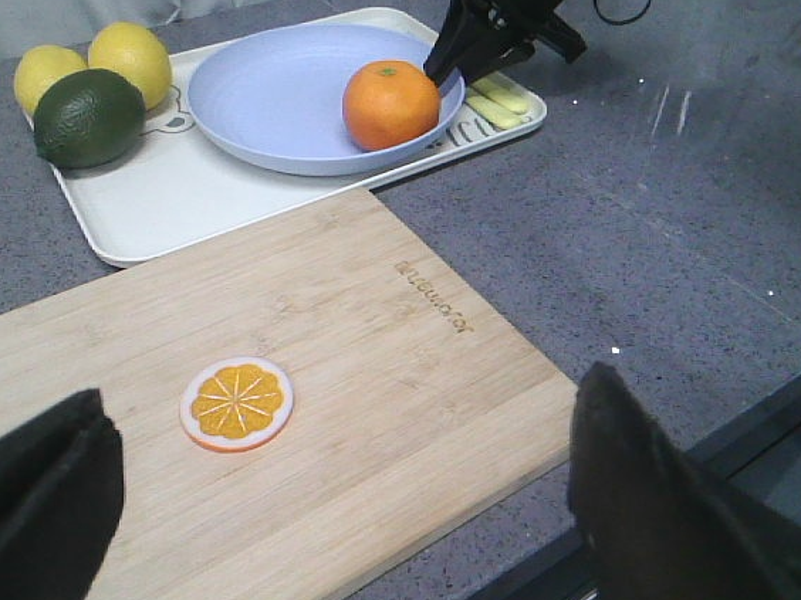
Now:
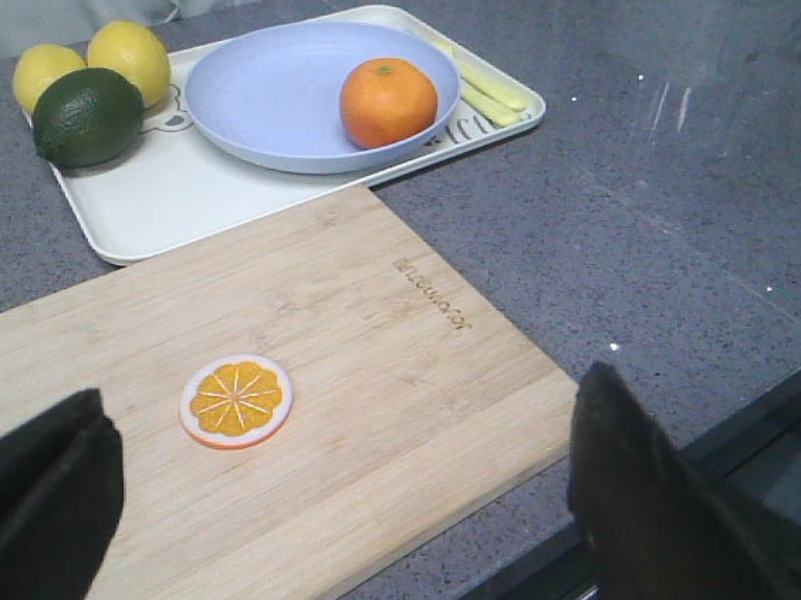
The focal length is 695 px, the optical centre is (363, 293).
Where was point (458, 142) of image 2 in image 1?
[459, 145]
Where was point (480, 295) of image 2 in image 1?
[482, 298]
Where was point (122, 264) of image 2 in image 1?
[123, 266]
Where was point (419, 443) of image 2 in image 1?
[421, 446]
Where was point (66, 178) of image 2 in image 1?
[66, 179]
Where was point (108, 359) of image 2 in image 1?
[109, 361]
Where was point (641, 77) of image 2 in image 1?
[641, 80]
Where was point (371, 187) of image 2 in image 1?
[372, 190]
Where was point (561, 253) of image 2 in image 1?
[563, 256]
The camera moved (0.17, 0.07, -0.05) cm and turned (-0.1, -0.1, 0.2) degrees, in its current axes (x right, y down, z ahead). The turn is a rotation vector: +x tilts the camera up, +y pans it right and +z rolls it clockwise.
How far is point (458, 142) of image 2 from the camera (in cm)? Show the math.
Same point in image 1: (459, 145)
Lens distortion: small
With the camera's turn undone = (459, 145) rotated by (0.1, 0.1, -0.2) degrees = (460, 143)
Shift in x = 460 - 458 = 2 px, too small to triangulate
Depth ~ 55.2 cm
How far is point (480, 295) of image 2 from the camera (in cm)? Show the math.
Same point in image 1: (482, 298)
Lens distortion: small
With the camera's turn undone = (482, 298) rotated by (0.1, 0.1, -0.2) degrees = (483, 296)
Shift in x = 483 - 480 = 3 px, too small to triangulate
Depth ~ 41.1 cm
